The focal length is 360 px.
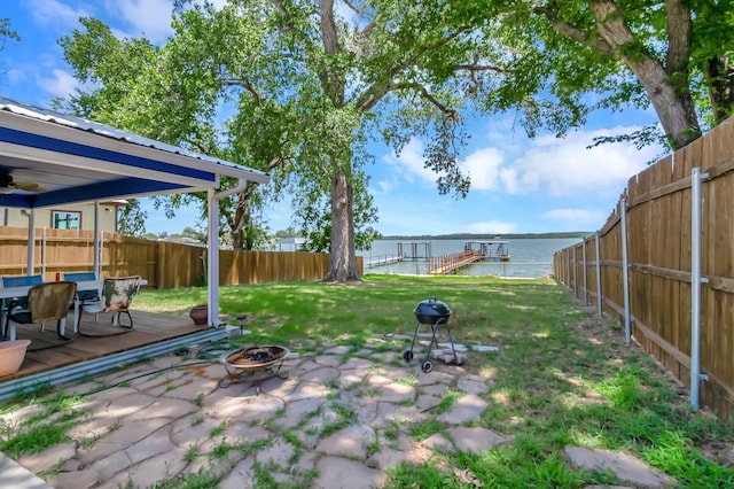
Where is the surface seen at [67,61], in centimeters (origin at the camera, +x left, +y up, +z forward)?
(1467, 895, 1741)

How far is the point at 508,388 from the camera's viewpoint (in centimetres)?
312

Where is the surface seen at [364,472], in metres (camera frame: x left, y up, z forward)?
(0.02, -1.30, 2.03)

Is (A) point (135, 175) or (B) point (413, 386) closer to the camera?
(B) point (413, 386)

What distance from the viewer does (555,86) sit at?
1030 centimetres

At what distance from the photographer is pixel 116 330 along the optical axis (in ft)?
16.8

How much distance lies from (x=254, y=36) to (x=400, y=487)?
448 inches

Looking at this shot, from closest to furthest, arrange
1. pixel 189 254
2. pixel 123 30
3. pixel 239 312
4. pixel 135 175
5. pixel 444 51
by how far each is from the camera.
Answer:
pixel 135 175
pixel 239 312
pixel 444 51
pixel 189 254
pixel 123 30

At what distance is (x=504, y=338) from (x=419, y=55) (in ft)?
23.9

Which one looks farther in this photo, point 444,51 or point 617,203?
point 444,51

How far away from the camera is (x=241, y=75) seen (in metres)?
10.4

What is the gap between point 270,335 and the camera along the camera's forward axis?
5191 millimetres

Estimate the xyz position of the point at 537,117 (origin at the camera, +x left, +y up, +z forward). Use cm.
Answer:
(-623, 463, 1302)

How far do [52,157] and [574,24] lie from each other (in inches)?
352

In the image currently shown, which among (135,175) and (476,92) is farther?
(476,92)

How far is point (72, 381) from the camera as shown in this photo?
11.7 ft

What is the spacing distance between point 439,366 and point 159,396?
2689mm

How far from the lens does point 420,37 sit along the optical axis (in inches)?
358

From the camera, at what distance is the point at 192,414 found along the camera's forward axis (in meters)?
2.77

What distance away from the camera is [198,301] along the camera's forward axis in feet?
26.6

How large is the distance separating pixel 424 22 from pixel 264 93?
224 inches

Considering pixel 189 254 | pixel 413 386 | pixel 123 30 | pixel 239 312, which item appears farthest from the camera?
pixel 123 30

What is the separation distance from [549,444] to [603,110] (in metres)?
12.3
